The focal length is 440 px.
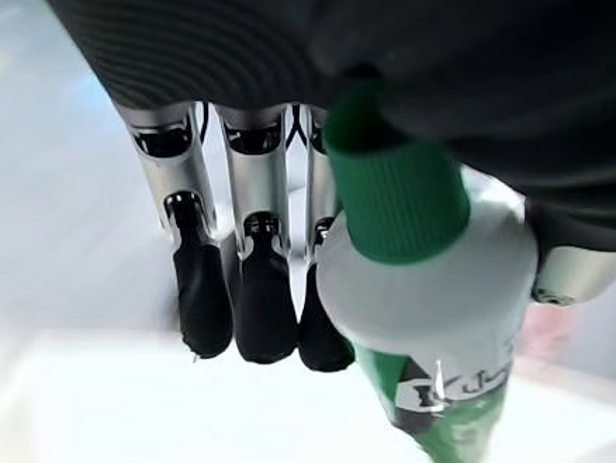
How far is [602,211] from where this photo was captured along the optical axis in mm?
69

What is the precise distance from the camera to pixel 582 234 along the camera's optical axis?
80 millimetres

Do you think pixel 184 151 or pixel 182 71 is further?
pixel 184 151

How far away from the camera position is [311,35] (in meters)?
0.07

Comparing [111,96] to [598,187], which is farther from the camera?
[111,96]

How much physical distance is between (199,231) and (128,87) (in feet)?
0.17

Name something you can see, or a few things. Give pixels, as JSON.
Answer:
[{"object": "tube", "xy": [424, 290]}]

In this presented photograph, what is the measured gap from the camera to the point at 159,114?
104 millimetres

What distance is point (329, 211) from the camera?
12.7 cm

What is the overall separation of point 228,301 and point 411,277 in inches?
2.67

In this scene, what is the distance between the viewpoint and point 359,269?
0.09m

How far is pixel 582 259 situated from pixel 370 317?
4.3cm

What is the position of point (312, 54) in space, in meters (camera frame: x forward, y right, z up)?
(0.069, 0.001, 0.026)

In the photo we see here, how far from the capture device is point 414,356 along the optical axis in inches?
3.43

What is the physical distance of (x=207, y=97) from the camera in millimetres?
90

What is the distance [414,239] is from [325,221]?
52mm

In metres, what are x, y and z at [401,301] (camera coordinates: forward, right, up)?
(0.084, 0.018, -0.014)

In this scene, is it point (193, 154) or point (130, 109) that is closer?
point (130, 109)
